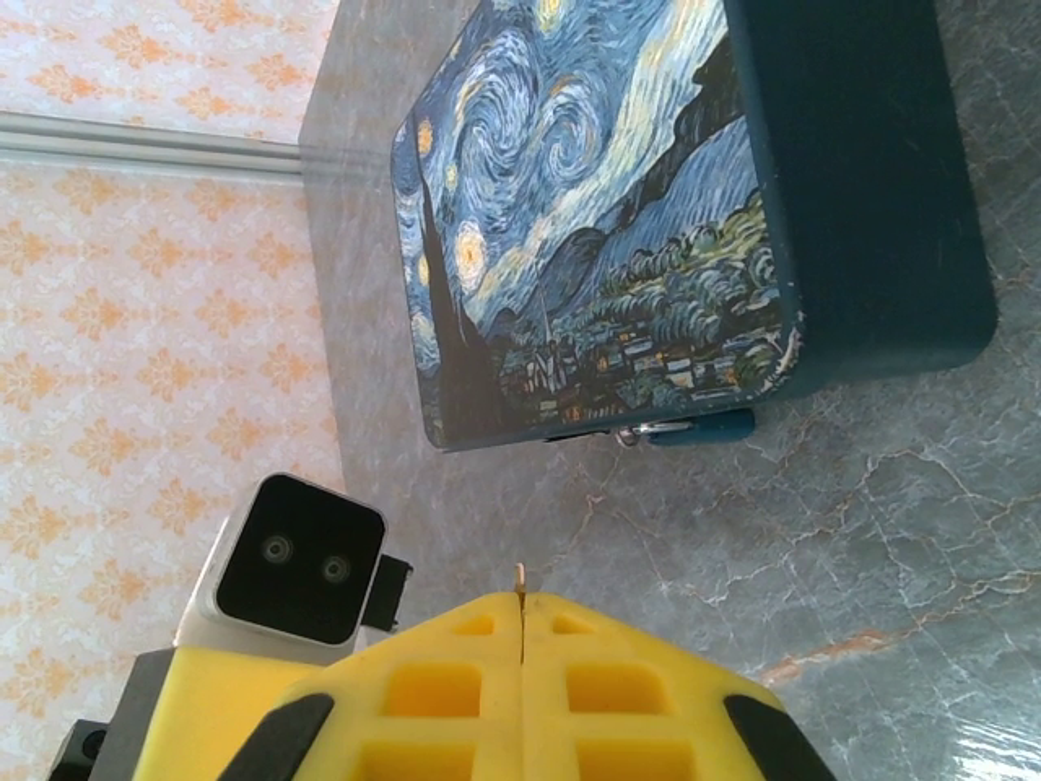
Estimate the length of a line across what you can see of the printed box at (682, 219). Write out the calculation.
True span ~ 18.7 cm
Endpoints: (399, 228), (975, 210)
Span in the image = sqrt((975 - 399)**2 + (228 - 210)**2) = 576 px
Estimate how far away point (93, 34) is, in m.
0.57
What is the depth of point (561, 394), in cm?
16.4
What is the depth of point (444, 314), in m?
0.23
